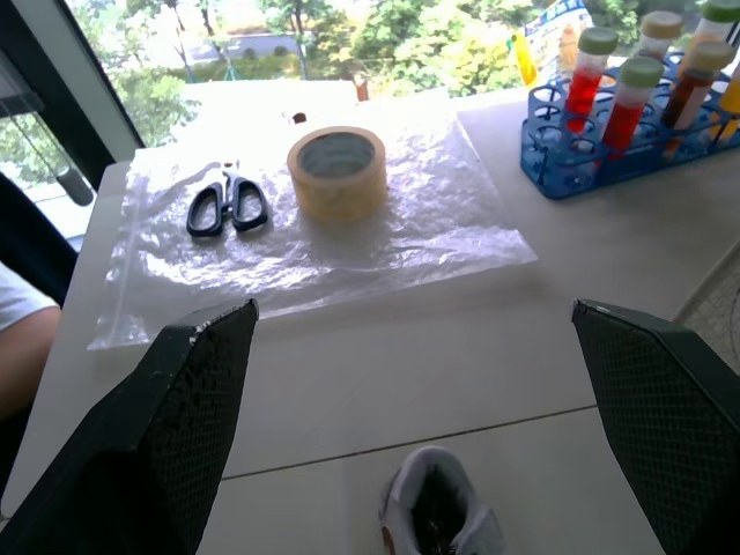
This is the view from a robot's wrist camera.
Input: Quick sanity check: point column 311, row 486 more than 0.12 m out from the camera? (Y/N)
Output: Y
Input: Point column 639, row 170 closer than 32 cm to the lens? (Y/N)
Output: N
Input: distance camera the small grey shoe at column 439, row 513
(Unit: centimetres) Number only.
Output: 23.8
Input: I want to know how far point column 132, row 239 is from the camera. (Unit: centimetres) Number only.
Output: 46.0
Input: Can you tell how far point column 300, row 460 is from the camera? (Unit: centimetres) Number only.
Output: 31.1
